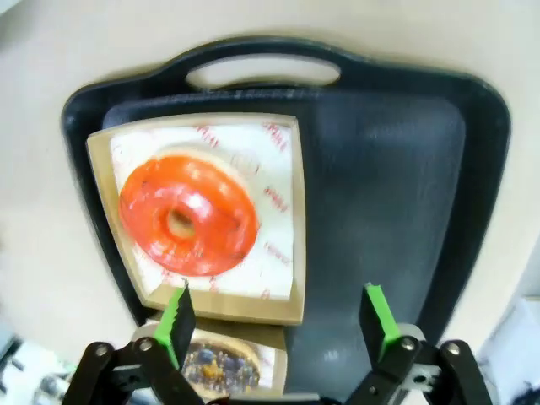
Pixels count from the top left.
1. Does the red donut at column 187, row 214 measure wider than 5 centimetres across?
yes
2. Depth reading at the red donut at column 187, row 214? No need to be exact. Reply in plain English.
The z-distance from the camera to the red donut at column 187, row 214 is 18 centimetres.
